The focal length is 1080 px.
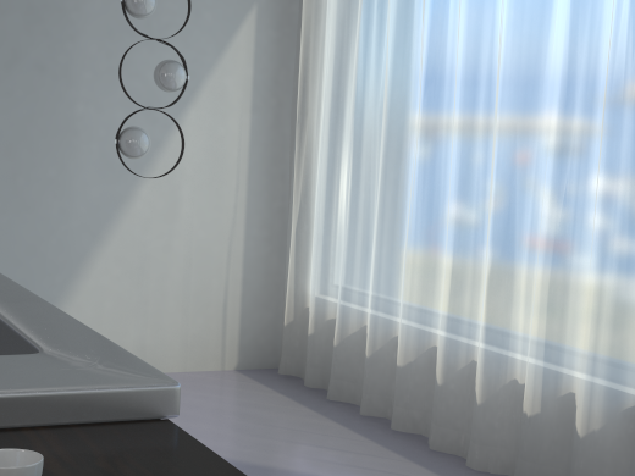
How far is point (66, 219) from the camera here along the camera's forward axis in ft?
19.4

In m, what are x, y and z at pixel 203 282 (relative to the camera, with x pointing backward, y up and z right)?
(-6.30, -0.26, -0.66)

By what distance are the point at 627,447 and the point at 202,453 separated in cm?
270

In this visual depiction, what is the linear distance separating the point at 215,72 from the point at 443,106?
5.77 ft

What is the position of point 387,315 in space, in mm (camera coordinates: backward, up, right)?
(-5307, -382, 346)

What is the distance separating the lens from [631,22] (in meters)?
3.80

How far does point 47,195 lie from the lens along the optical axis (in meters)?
5.85

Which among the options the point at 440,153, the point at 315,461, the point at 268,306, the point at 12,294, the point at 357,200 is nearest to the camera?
the point at 12,294

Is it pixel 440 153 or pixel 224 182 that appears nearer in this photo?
pixel 440 153

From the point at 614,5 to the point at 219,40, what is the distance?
2861mm

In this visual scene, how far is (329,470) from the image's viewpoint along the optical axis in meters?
4.46

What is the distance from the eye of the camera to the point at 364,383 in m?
5.39

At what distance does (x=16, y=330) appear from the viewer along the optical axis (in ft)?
7.02

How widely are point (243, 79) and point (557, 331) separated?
2836 millimetres

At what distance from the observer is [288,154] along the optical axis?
6.47 metres

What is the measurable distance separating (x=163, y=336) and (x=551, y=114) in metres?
2.87

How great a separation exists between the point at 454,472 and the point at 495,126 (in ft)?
4.82

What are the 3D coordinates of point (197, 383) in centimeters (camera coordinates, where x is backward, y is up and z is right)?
(-599, -81, -66)

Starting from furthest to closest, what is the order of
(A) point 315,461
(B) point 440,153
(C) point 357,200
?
(C) point 357,200
(B) point 440,153
(A) point 315,461

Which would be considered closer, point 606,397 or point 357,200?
point 606,397

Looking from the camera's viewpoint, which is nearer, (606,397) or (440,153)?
(606,397)

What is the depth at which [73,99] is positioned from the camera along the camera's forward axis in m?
5.87

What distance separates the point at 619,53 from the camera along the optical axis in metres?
3.84
